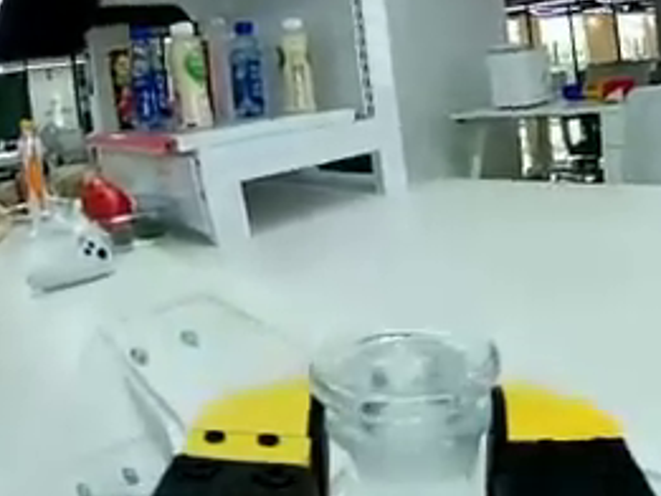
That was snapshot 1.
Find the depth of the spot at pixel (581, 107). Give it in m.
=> Looks like 2.08 m.
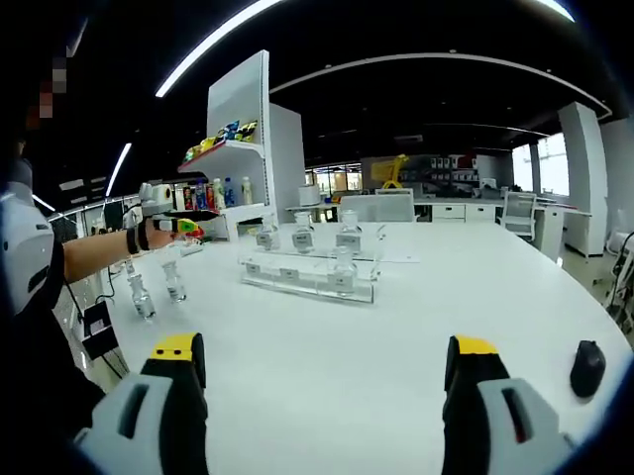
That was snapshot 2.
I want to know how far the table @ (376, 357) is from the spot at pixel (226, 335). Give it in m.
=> Somewhere around 0.23 m.
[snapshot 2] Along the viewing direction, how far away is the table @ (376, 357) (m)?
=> I'd estimate 0.23 m.
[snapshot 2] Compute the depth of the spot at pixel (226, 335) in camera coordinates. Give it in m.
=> I'd say 0.28 m.
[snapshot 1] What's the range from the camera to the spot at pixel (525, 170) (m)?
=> It's roughly 3.31 m from the lens.
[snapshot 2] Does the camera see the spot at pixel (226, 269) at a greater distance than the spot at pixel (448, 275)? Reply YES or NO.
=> YES
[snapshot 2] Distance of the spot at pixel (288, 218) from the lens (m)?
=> About 3.39 m from the camera.
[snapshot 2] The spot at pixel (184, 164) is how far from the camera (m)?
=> That's 1.20 m.
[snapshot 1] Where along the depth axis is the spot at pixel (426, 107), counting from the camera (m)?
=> The depth is 2.79 m.
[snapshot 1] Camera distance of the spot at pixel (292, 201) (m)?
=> The spot at pixel (292, 201) sits about 1.06 m away.
